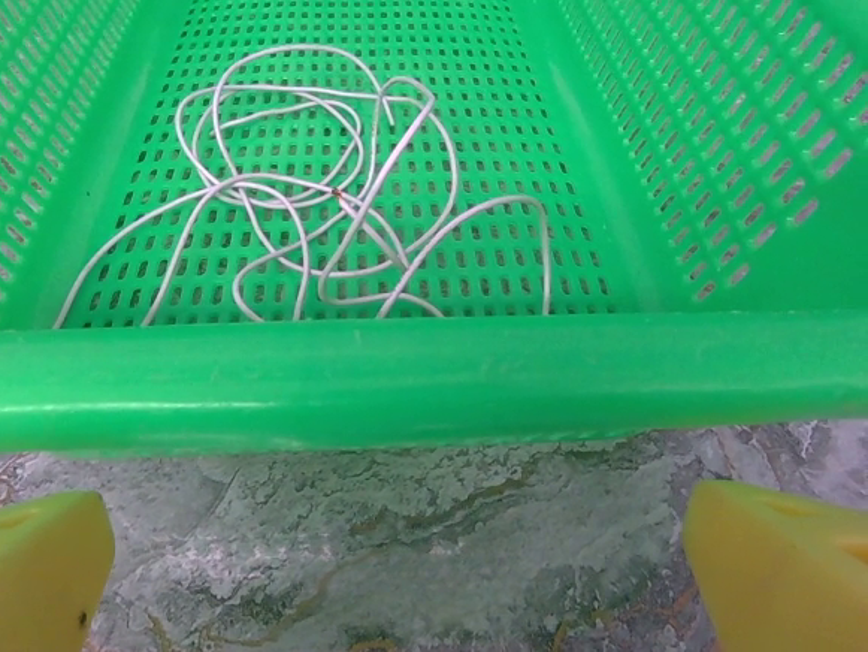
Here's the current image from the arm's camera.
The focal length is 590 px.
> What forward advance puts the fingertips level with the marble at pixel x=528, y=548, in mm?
35 mm
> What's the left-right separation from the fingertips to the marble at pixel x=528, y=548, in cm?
3.3 cm to the right
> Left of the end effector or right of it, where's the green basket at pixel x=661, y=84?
Right
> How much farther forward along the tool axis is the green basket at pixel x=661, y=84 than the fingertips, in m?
0.144 m
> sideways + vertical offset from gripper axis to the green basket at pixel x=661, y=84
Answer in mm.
93 mm to the right, 52 mm up
